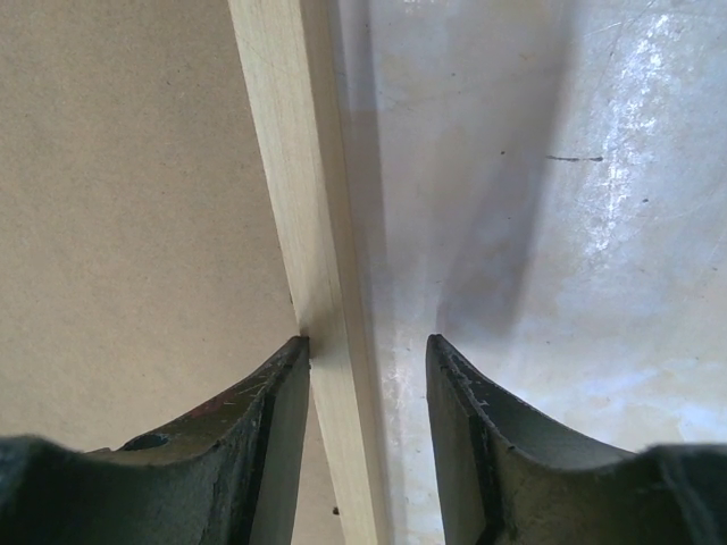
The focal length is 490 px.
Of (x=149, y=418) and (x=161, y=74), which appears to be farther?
(x=149, y=418)

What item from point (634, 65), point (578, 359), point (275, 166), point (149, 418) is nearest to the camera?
point (634, 65)

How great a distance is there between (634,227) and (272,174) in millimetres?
90

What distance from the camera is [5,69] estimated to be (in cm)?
13.5

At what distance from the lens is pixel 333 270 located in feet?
0.44

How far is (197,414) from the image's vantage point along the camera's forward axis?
0.286 ft

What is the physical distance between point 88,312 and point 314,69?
0.14m

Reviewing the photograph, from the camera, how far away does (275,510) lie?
91 millimetres

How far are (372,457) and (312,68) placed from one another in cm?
13.8

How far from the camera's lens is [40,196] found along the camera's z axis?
0.16 m

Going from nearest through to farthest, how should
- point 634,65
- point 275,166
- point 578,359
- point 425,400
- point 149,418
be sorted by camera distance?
point 634,65, point 275,166, point 578,359, point 425,400, point 149,418

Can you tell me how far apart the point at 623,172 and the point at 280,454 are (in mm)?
97

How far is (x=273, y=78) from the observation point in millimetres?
111

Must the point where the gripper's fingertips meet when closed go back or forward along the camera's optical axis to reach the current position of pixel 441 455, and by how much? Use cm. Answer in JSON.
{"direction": "back", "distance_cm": 4.0}

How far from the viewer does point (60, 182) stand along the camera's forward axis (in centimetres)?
15.4

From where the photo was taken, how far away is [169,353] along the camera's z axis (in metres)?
0.19

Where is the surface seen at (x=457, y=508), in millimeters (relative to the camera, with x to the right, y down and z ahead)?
(17, 43, 89)

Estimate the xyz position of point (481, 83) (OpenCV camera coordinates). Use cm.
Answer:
(2.6, -4.2, 10.8)

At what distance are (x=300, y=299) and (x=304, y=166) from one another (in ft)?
0.13

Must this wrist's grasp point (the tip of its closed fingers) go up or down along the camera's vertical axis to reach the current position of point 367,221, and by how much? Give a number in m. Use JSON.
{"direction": "up", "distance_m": 0.035}

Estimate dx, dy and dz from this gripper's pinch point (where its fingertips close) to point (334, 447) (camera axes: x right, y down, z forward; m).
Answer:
(-0.012, 0.042, 0.029)

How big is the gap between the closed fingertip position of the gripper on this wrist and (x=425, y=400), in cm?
3.8

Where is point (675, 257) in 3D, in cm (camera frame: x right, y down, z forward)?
(7.7, -0.4, 11.8)

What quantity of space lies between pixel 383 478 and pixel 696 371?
0.405ft

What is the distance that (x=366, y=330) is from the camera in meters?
0.16

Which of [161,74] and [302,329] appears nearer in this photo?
[161,74]
